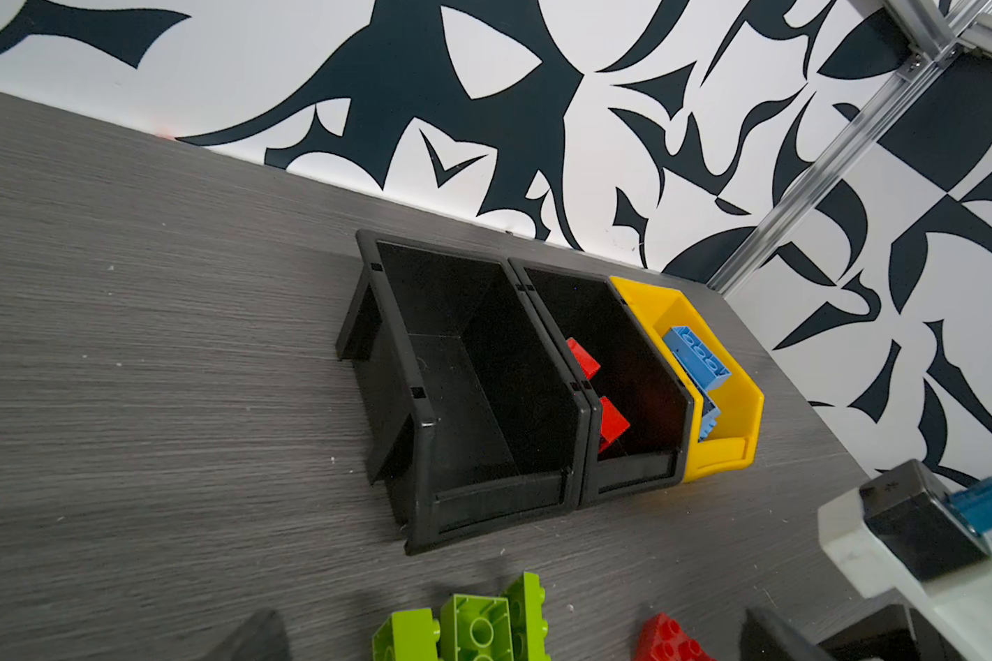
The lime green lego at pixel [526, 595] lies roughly seventeen centimetres from the fingertips.
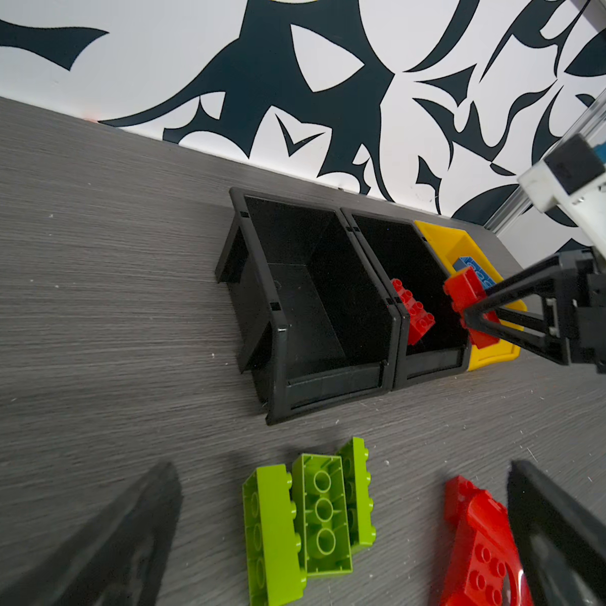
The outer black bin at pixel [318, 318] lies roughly twenty-seven centimetres from the fingertips.
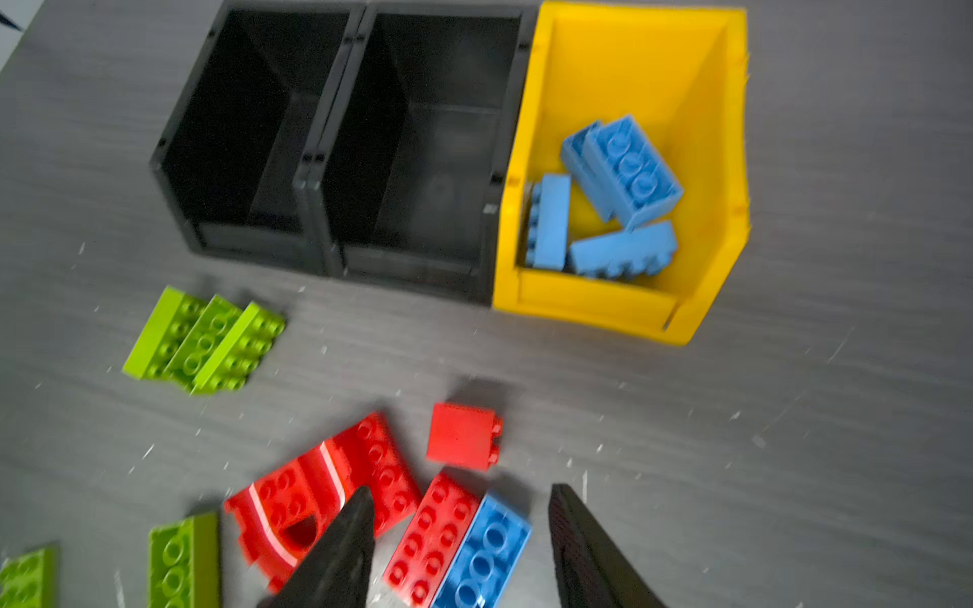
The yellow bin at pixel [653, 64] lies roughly twenty-seven centimetres from the fingertips.
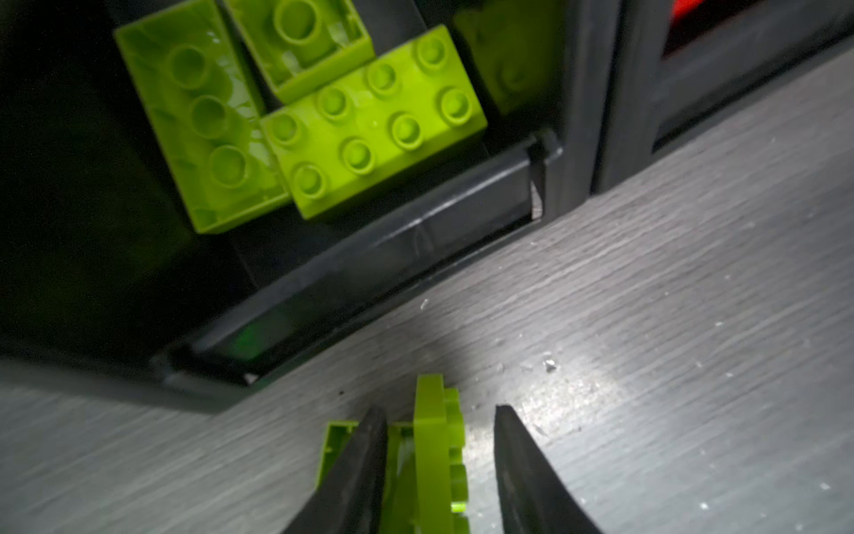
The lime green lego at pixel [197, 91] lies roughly thirteen centimetres from the fingertips.
